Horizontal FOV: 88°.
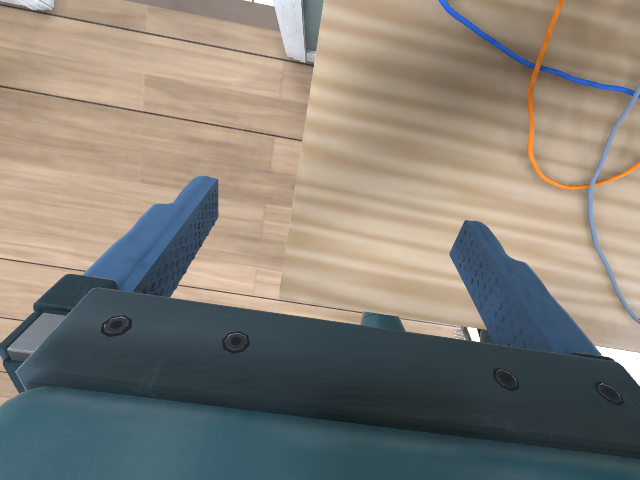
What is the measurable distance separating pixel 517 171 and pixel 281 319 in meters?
0.34

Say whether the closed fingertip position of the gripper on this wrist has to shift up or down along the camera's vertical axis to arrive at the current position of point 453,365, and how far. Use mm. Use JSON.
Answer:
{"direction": "down", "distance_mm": 34}

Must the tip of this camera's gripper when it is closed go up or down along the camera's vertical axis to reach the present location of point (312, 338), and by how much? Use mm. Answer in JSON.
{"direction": "down", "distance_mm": 29}

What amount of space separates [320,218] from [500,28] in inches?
9.33

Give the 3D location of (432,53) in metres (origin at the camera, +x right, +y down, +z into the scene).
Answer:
(0.103, -0.170, 0.301)

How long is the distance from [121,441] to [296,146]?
1.16 metres

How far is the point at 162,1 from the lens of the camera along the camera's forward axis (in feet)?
3.40

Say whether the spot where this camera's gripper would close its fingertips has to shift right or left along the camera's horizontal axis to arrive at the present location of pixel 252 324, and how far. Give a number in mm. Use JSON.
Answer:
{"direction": "left", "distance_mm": 22}

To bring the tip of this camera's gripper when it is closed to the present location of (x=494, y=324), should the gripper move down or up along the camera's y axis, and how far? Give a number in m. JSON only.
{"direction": "down", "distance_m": 0.040}

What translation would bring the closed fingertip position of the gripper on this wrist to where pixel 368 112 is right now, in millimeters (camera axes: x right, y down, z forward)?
(36, -110, 160)

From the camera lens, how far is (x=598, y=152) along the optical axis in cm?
32.5

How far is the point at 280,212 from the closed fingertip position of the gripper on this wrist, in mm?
1059

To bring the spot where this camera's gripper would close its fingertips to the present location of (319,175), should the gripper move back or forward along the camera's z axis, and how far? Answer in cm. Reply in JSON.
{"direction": "forward", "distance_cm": 17.2}

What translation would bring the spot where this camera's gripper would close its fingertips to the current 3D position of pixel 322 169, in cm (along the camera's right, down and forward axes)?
(-0.7, -5.9, 17.1)

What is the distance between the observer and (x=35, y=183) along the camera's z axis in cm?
115.4

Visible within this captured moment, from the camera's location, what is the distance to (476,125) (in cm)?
31.7

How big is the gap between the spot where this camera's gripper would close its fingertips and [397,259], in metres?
0.21

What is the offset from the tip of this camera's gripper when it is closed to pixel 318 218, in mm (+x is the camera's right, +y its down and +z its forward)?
(-11, -12, 182)

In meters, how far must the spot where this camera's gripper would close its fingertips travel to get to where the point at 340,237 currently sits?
0.19

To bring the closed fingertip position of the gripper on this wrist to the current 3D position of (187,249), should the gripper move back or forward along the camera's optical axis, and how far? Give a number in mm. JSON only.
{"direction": "back", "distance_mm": 36}
